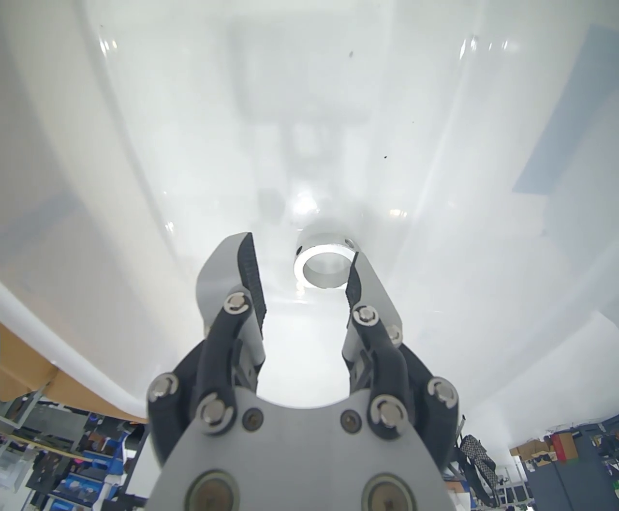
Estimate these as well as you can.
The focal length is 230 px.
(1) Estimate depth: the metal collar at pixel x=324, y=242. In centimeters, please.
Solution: 15.1 centimeters
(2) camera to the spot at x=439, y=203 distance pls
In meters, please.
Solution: 0.140 meters
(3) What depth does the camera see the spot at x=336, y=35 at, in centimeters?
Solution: 9.4 centimeters
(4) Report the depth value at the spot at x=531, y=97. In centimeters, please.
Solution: 10.0 centimeters
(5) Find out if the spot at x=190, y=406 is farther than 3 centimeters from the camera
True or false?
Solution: True
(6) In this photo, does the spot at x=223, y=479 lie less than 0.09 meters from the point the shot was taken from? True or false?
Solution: True
